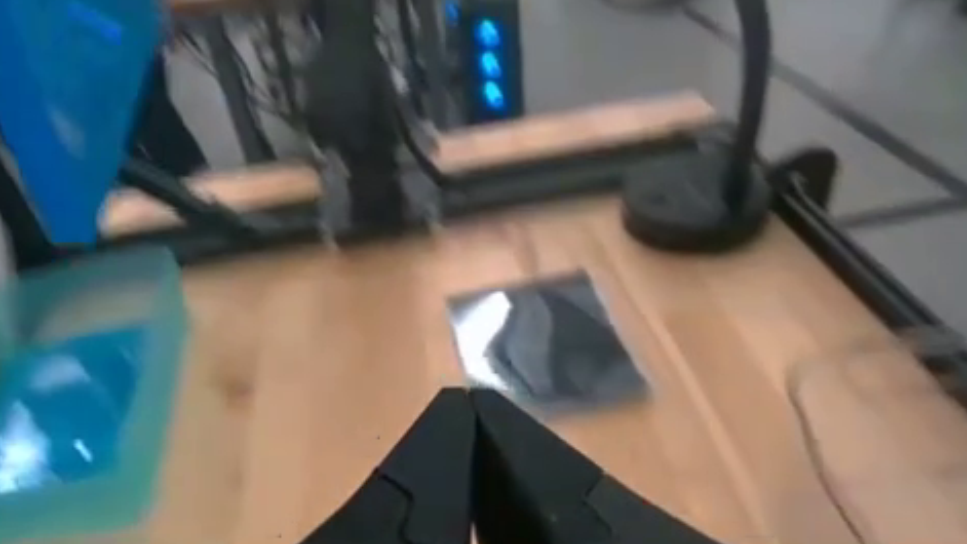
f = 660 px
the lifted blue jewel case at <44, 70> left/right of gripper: left
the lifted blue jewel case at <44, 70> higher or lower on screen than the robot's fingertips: higher
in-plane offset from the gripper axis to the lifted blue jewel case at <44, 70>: left 10.3 centimetres, up 5.4 centimetres
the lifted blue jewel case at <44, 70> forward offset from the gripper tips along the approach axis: 7.9 centimetres
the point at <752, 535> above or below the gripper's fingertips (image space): below
